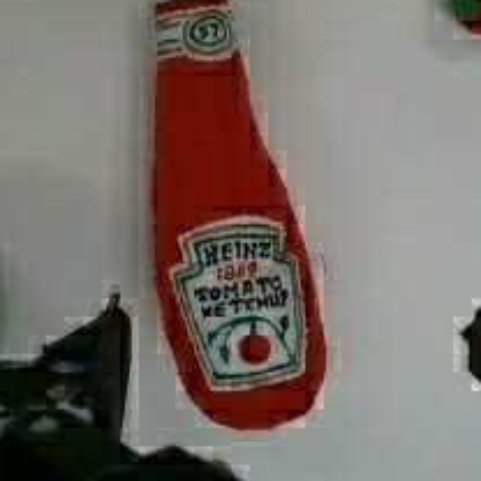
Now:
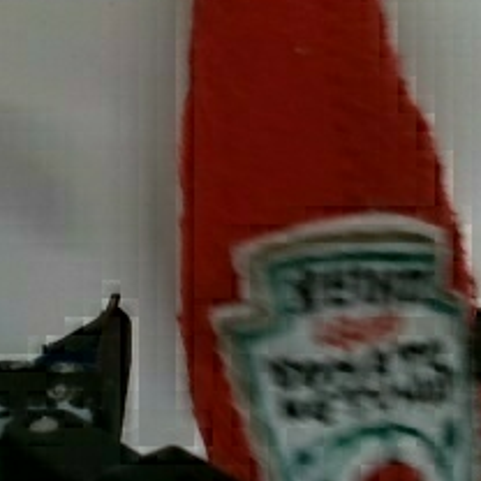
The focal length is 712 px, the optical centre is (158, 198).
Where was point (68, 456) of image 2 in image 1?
on the gripper
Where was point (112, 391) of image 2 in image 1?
on the gripper
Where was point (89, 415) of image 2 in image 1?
on the gripper
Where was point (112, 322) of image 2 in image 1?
on the gripper
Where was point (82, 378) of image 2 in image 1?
on the gripper
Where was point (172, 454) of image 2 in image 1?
on the gripper
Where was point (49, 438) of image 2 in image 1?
on the gripper
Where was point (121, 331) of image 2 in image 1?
on the gripper
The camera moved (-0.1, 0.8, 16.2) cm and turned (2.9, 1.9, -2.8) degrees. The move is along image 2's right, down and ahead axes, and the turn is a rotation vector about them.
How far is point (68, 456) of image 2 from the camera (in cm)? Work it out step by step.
In image 1: it moves with the camera, so can't triangulate
Depth by eye ~ 9.4 cm
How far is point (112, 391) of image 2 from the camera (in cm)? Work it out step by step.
In image 1: it moves with the camera, so can't triangulate
Depth by eye ~ 12.0 cm
